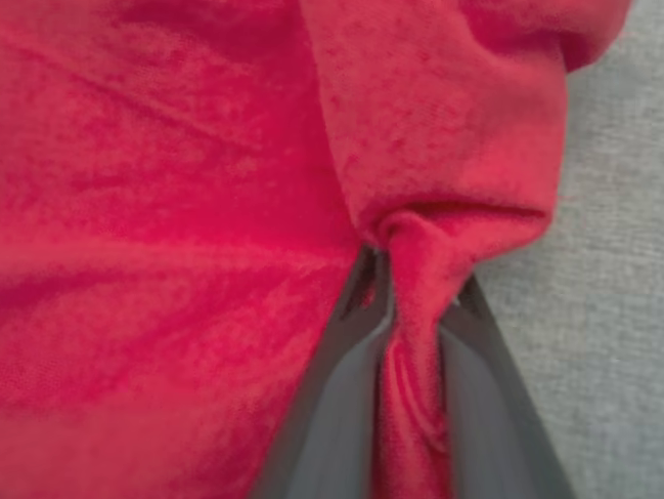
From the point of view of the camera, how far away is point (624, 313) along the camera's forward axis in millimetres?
94

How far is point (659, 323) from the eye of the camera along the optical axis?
0.092m

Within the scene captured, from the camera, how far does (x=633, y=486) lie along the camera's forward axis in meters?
0.085

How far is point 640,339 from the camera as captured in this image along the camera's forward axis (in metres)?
0.092

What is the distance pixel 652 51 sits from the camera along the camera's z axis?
0.116m

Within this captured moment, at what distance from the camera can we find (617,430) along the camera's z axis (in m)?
0.088
